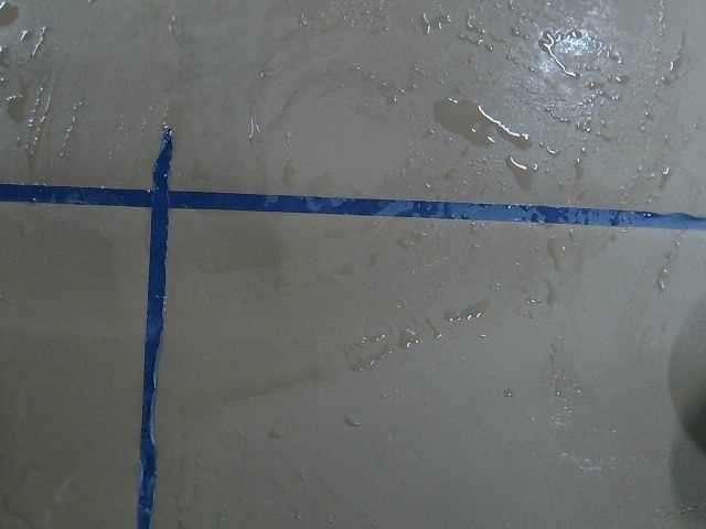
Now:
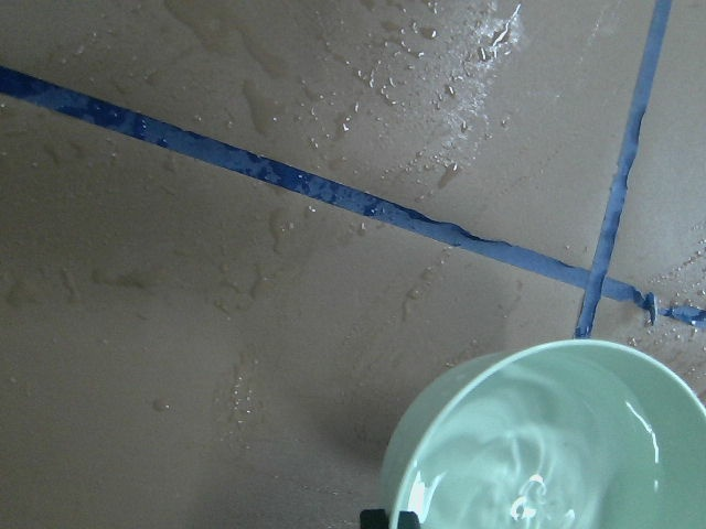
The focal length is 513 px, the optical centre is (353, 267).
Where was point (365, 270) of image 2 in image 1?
[623, 265]
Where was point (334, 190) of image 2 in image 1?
[586, 213]
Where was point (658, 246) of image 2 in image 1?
out of view
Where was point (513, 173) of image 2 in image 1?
out of view
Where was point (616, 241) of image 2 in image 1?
out of view
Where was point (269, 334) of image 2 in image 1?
[567, 328]
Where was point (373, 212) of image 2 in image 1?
[617, 221]
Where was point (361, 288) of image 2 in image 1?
[623, 279]
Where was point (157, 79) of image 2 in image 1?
[450, 176]
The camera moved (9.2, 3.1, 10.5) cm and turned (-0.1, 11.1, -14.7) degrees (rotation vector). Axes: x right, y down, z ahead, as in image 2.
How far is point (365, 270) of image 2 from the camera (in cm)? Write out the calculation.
Match in image 1: (623, 265)
Lens distortion: small
With the camera's turn undone = (623, 265) rotated by (0.1, -11.1, 14.7) degrees = (500, 316)
Disparity in x = 500 - 365 = 135 px
Pixels from centre = 500 - 353 = 147 px
Depth = (focal length * move right - pixels from centre * move ahead) / disparity = (513 * 9.2 - 147 * 10.5) / 135 = (4719.6 - 1543.5) / 135 = 3176.1 / 135 = 23.5 cm
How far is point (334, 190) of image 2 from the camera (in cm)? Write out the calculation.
Match in image 1: (586, 213)
Lens distortion: small
With the camera's turn undone = (586, 213) rotated by (0.1, -11.1, 14.7) degrees = (481, 260)
Disparity in x = 481 - 334 = 147 px
Pixels from centre = 481 - 353 = 128 px
Depth = (focal length * move right - pixels from centre * move ahead) / disparity = (513 * 9.2 - 128 * 10.5) / 147 = (4719.6 - 1344) / 147 = 3375.6 / 147 = 23.0 cm
